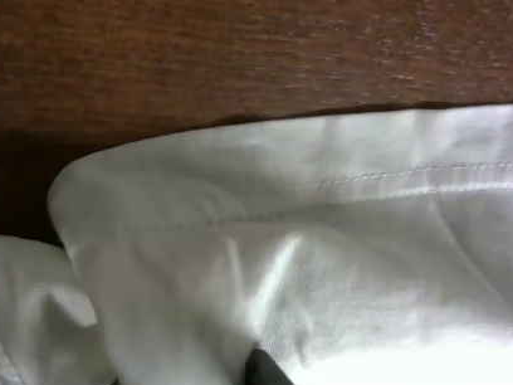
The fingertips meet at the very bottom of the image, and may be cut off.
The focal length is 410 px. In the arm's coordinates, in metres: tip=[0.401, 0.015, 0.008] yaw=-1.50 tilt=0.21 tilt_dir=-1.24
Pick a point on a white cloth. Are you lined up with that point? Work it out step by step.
White cloth: pixel (370, 227)
Spot straight below the gripper: (202, 372)
Offset right in the picture ≈ 0.046 m
Offset up in the picture ≈ 0.028 m
Picture right, in the arm's axes = (cos(yaw), sin(yaw)) = (cos(-1.50), sin(-1.50)) = (0.071, -0.997)
Picture up, in the arm's axes = (-sin(yaw), cos(yaw)) = (0.997, 0.071)
Move = offset right · picture right + offset up · picture up = 0.046 · (0.071, -0.997) + 0.028 · (0.997, 0.071) = (0.031, -0.044) m
Goal = tip + move = (0.401, 0.015) + (0.031, -0.044) = (0.432, -0.029) m
Length of the move = √(0.031² + (-0.044)²) = 0.054 m
Lined up (within 0.02 m)? 0.054 ≥ 0.02, so no
